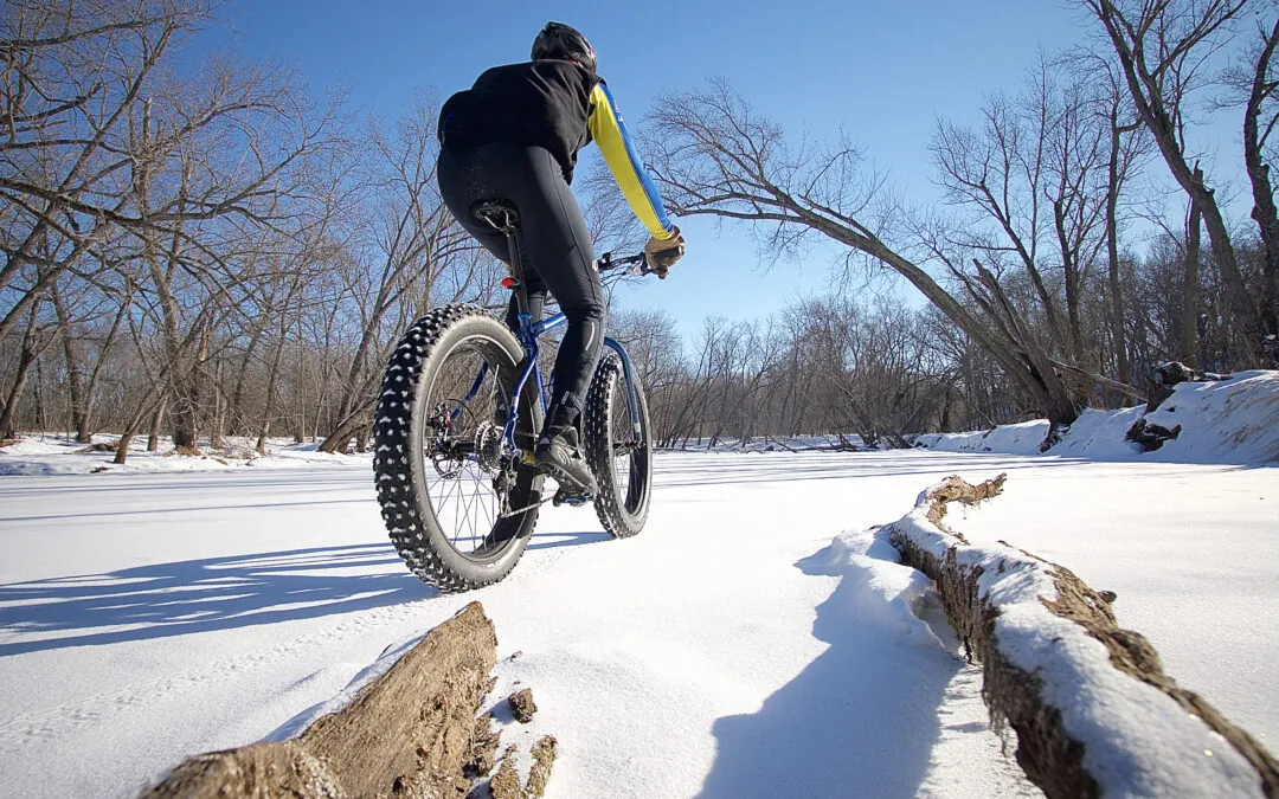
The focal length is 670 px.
Camera-to-cyclist range? Answer: 6.2 ft.
Distance from camera to the point at 544,237: does it exceed 8 ft? Answer: No.
Find the depth of the point at 583,328. Answer: 6.9 ft.
Distance to the bicycle at 493,435 exceeds distance to the point at 413,516 by how much? Answer: 1.9 ft.
Camera distance of the point at 509,127? Answer: 6.2 ft.
Find the distance between the bicycle at 493,435 and the cyclist at 538,179. Answer: 2.6 ft.
